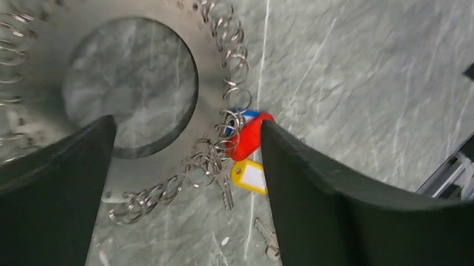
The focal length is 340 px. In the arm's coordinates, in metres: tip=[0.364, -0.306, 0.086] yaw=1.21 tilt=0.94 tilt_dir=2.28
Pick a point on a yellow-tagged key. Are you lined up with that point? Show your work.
Yellow-tagged key: at (246, 174)
Going straight down, the gripper lands at: (128, 103)
Error right in the image ~ 0.098 m
Error up in the image ~ -0.064 m
Image right, in the arm's axes = (cos(yaw), sin(yaw)) = (cos(1.21), sin(1.21)) = (0.353, 0.936)
Image up, in the arm's axes = (-sin(yaw), cos(yaw)) = (-0.936, 0.353)
Move = error right * image right + error up * image up = 0.098 * (0.353, 0.936) + (-0.064) * (-0.936, 0.353) = (0.094, 0.069) m
New position = tip + move = (0.364, -0.306) + (0.094, 0.069) = (0.458, -0.237) m
Length of the move = sqrt(0.094**2 + 0.069**2) = 0.117 m
Lined up (within 0.02 m)? 0.117 >= 0.02, so no
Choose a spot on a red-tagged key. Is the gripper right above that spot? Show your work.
Red-tagged key: at (250, 133)
Going straight down, the gripper lands at: (128, 103)
Error right in the image ~ 0.093 m
Error up in the image ~ -0.029 m
Image right, in the arm's axes = (cos(yaw), sin(yaw)) = (cos(1.21), sin(1.21)) = (0.353, 0.936)
Image up, in the arm's axes = (-sin(yaw), cos(yaw)) = (-0.936, 0.353)
Move = error right * image right + error up * image up = 0.093 * (0.353, 0.936) + (-0.029) * (-0.936, 0.353) = (0.060, 0.077) m
New position = tip + move = (0.364, -0.306) + (0.060, 0.077) = (0.424, -0.229) m
Length of the move = sqrt(0.060**2 + 0.077**2) = 0.098 m
Lined up (within 0.02 m)? 0.098 >= 0.02, so no
